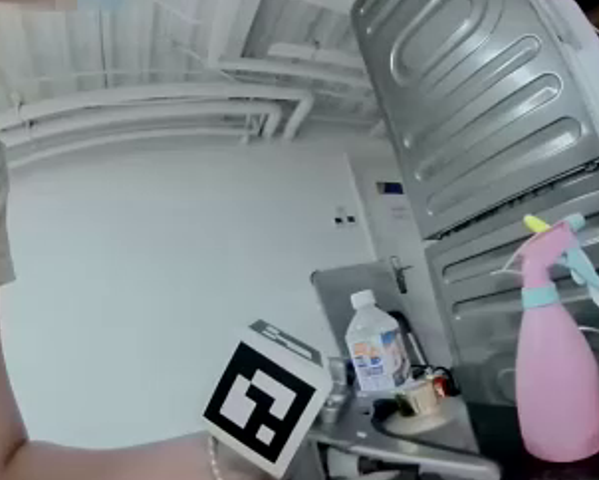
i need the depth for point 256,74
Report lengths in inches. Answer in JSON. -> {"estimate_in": 80.7}
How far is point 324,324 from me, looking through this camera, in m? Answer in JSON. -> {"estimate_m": 2.021}
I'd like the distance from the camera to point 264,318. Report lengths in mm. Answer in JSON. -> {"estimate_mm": 1943}
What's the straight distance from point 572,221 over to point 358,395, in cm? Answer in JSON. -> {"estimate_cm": 23.6}
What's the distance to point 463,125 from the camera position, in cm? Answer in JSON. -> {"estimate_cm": 59.1}
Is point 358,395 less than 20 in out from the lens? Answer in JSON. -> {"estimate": true}
